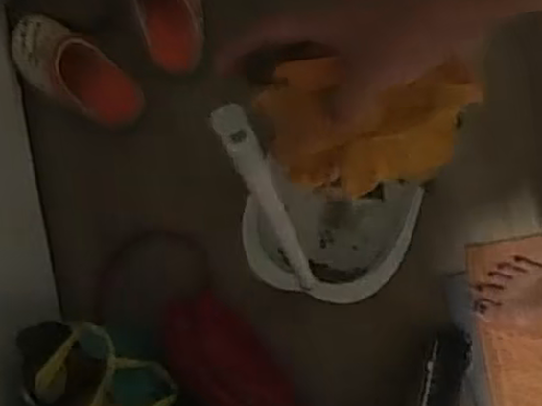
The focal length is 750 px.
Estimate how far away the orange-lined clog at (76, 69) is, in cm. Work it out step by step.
Edge pixels: (11, 31), (138, 116)
Real size ≈ 24.4 cm
Size in the image = √((138 - 11)² + (116 - 31)²) = 153 px
Depth = focal length · real size / size in the image = 750 · 24.4 / 153 = 119.6 cm
